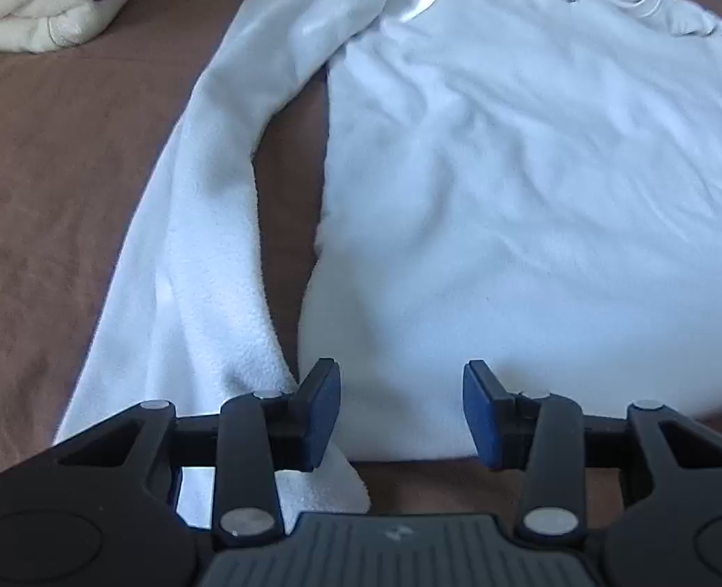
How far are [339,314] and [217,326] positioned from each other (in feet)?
0.173

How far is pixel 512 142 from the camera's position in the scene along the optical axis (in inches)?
10.37

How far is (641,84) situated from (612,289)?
20.8cm

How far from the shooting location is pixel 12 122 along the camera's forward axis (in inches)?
9.52

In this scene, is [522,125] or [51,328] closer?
[51,328]

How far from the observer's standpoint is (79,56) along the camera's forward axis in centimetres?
28.4

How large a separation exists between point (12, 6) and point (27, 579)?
1.239 feet

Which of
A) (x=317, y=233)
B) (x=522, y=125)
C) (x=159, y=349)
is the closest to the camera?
(x=159, y=349)

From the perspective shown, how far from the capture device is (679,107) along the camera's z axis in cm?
32.0

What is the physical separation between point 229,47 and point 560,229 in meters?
0.194

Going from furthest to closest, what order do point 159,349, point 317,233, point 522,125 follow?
1. point 522,125
2. point 317,233
3. point 159,349

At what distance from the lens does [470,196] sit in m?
0.239

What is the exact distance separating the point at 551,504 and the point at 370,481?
0.360 feet

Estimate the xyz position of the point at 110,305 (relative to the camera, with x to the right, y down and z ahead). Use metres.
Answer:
(-0.100, 0.006, 0.189)

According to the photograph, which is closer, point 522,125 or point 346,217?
point 346,217

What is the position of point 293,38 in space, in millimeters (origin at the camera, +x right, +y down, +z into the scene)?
(-41, -147, 272)

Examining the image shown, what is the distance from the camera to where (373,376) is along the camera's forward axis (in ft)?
0.607

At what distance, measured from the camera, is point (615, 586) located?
48 millimetres

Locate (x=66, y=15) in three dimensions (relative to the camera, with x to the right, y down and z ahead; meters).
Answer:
(-0.208, -0.185, 0.274)

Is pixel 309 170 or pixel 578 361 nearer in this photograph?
pixel 578 361

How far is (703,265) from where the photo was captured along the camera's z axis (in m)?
0.236

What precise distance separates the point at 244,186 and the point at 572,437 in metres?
0.157

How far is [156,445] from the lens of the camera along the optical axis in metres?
0.082
